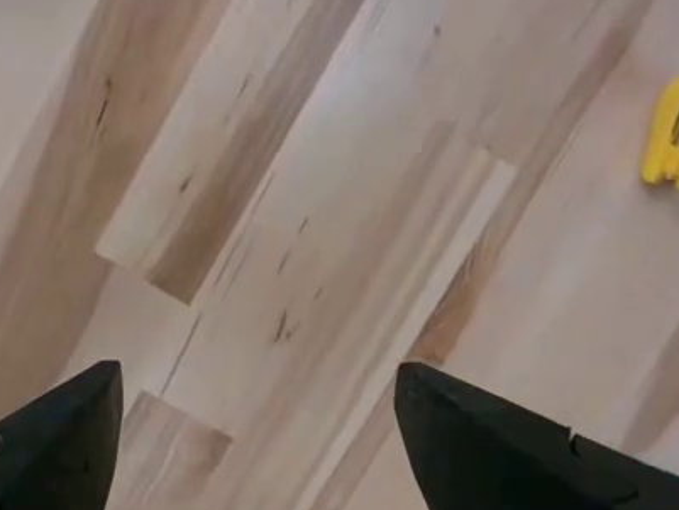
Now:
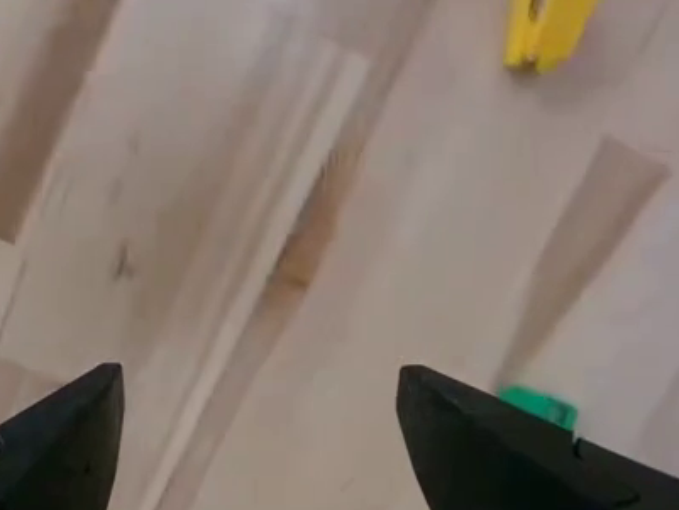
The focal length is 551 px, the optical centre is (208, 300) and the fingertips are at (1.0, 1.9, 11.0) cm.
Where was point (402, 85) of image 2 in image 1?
[544, 192]
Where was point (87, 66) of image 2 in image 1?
[270, 158]
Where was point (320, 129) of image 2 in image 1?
[467, 224]
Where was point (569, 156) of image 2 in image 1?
out of view
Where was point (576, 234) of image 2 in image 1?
out of view
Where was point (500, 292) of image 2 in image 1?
[621, 383]
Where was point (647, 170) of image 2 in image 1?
out of view
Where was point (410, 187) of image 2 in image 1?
[545, 282]
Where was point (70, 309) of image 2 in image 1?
[230, 365]
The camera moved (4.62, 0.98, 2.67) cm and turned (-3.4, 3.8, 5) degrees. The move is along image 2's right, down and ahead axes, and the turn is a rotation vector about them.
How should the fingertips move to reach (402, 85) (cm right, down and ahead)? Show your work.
Same point in image 1: (544, 192)
Lens distortion: small
With the camera's turn undone = (544, 192) rotated by (3.4, -3.8, -5) degrees = (489, 135)
Shift in x = 489 - 402 = 87 px
Pixels from centre = 489 - 208 = 281 px
Depth = (focal length * move right - pixels from centre * move ahead) / shift = (551 * 4.62 - 281 * 2.67) / 87 = (2545.62 - 750.27) / 87 = 1795.35 / 87 = 20.6 cm
Right of the camera = (x - centre x) * depth / focal length = (402 - 208) * 20.6 / 551 = 7.3 cm
Down from the camera = (y - centre y) * depth / focal length = (85 - 300) * 20.6 / 551 = -8.0 cm
From the fingertips = (right, down, depth) - fingertips = (7.3, -8.0, 20.6) - (1.0, 1.9, 11.0) = (6.3, -9.9, 9.6) cm
Would the fingertips close on that exact spot? no
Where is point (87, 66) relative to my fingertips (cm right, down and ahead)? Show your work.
Same point in image 1: (270, 158)
Lens distortion: small
With the camera's turn undone = (270, 158) rotated by (3.4, -3.8, -5) degrees = (220, 120)
Shift in x = 220 - 87 = 133 px
Pixels from centre = 220 - 208 = 12 px
Depth = (focal length * move right - pixels from centre * move ahead) / shift = (551 * 4.62 - 12 * 2.67) / 133 = (2545.62 - 32.04) / 133 = 2513.58 / 133 = 18.9 cm
Right of the camera = (x - centre x) * depth / focal length = (87 - 208) * 18.9 / 551 = -4.2 cm
Down from the camera = (y - centre y) * depth / focal length = (66 - 300) * 18.9 / 551 = -8.0 cm
From the fingertips = (right, down, depth) - fingertips = (-4.2, -8.0, 18.9) - (1.0, 1.9, 11.0) = (-5.2, -9.9, 7.9) cm
Would the fingertips close on that exact spot? no
